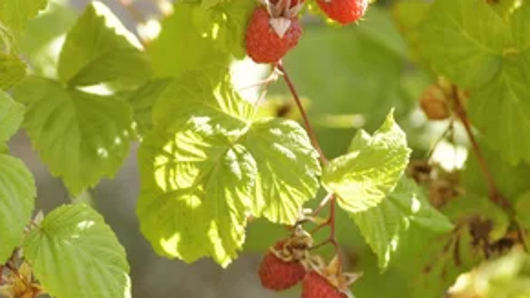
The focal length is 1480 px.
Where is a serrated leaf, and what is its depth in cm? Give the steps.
Position in the image: (218, 170)
Opposite edges: (143, 233), (284, 119)
Size in the image = sqrt((284 - 143)^2 + (233 - 119)^2) = 181 px
True size ≈ 6.2 cm
Depth = focal length * true size / size in the image = 1480 * 6.2 / 181 = 50.7 cm
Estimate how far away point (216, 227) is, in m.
0.508
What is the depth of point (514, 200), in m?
0.603
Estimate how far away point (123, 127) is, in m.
0.551
